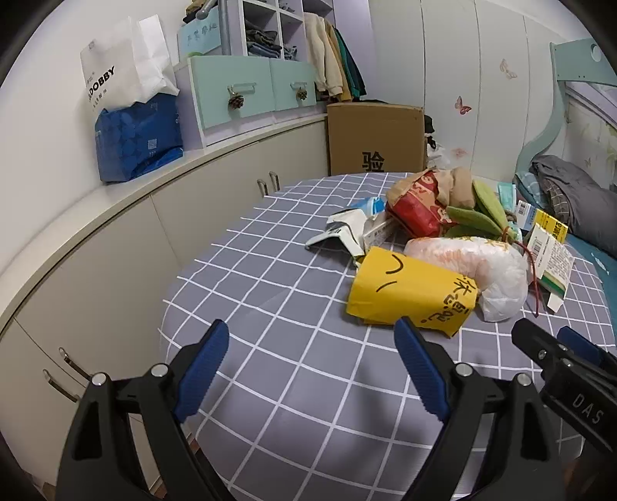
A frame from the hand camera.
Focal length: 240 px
So how far away from us is the point at <375, 329> in this picture? Roughly is fine. Maybe 0.17 meters.
Check whether the distance from the camera to the point at <485, 231> is below 0.3 meters. yes
How far is the point at <357, 440> away from the point at <368, 63>? Roughly is fine. The distance is about 1.79 meters.
does the point at <367, 232> sit further than 0.18 meters away from the lens yes
